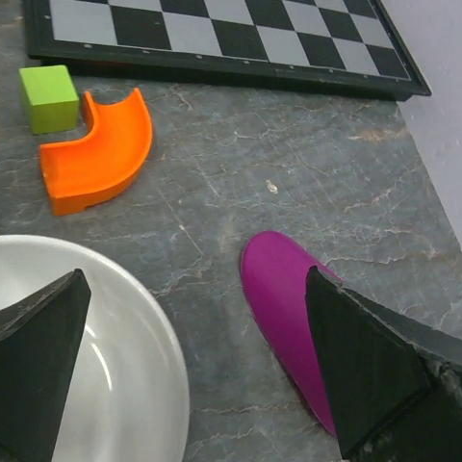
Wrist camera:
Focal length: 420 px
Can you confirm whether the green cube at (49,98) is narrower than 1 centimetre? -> nope
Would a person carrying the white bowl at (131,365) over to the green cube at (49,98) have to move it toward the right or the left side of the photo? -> left
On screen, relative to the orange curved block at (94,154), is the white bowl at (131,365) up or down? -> down
